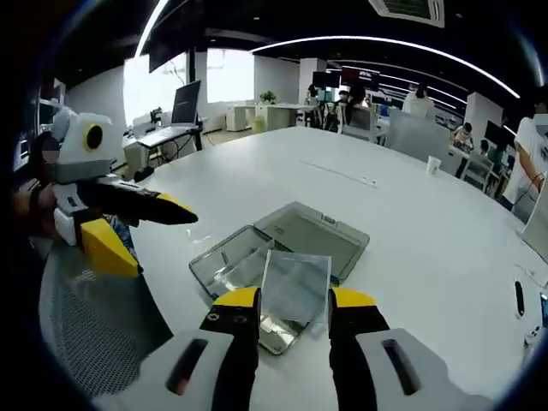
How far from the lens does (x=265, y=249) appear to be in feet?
0.775

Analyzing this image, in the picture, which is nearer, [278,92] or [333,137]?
[333,137]

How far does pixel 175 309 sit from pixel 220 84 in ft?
17.562

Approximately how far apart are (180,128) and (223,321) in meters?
0.989

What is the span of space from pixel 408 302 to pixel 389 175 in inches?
19.40

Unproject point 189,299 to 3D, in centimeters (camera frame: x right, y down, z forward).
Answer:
(-14.2, 13.2, 20.6)

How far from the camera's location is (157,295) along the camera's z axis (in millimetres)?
198

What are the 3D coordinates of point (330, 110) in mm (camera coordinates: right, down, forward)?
(1096, -2491, 4096)

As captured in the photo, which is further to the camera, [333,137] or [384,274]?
[333,137]

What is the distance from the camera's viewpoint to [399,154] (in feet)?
2.799

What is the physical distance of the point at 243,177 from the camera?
51.6 cm

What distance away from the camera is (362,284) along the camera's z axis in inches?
9.44

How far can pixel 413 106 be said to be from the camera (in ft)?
4.994

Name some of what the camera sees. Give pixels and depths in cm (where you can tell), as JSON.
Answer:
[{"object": "mesh chair", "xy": [95, 329]}, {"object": "clear divider", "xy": [295, 283]}, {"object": "lid", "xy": [312, 229], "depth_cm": 31.0}, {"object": "table", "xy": [411, 241], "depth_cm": 31.1}]

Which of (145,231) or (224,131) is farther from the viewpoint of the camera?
(224,131)

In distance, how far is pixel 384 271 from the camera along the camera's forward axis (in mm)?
257

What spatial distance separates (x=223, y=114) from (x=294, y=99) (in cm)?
290.2

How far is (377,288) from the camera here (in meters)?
0.232
